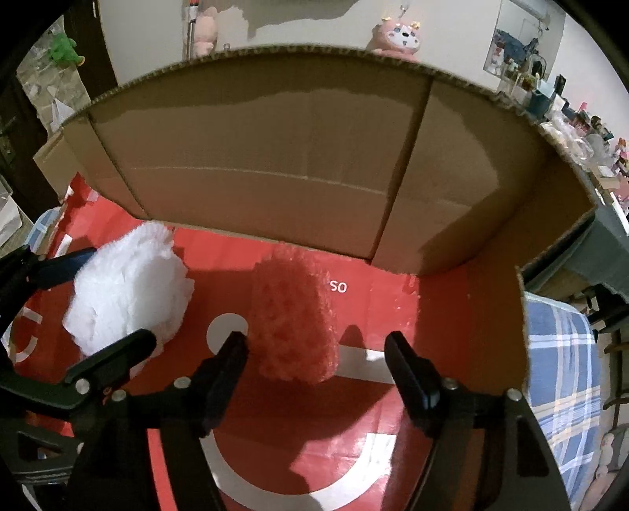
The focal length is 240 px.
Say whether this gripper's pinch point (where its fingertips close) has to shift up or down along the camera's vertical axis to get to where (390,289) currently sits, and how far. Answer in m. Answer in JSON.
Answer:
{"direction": "up", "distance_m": 0.024}

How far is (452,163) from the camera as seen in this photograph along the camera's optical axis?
0.089 meters

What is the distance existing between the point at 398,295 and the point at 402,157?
0.106 metres

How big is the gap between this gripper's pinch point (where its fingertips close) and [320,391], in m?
0.043

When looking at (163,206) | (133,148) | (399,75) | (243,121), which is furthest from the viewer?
(163,206)

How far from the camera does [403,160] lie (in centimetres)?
9.8

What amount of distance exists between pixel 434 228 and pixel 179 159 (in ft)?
0.545

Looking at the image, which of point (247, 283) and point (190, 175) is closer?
point (190, 175)

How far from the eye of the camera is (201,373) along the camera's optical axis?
0.270 feet

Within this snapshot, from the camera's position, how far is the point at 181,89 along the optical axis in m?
0.081

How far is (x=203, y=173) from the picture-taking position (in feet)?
0.444

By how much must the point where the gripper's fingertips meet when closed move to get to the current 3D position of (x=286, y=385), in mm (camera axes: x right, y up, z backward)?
(-20, -37, -16)

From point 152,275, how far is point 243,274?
74mm

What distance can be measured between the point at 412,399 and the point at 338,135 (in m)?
0.116

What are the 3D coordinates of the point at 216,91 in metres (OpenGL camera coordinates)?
(-0.046, 0.085, -0.082)

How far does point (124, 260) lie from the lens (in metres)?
0.109

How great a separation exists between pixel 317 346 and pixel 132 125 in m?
0.185

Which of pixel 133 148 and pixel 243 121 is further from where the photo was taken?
pixel 133 148

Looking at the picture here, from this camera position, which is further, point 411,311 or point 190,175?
point 411,311

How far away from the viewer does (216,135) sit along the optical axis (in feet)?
0.352

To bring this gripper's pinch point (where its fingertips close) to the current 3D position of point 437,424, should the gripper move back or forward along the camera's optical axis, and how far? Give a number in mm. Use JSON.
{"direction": "back", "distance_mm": 67}

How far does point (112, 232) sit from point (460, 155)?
29.5cm

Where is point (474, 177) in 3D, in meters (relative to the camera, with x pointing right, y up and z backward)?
(0.076, 0.046, -0.090)

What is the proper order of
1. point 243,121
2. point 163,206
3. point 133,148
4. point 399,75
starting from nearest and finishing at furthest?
point 399,75
point 243,121
point 133,148
point 163,206

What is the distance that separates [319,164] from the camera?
0.371 ft

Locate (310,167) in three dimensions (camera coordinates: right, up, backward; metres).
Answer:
(-0.002, 0.055, -0.117)

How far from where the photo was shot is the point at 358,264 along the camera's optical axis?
7.17 inches
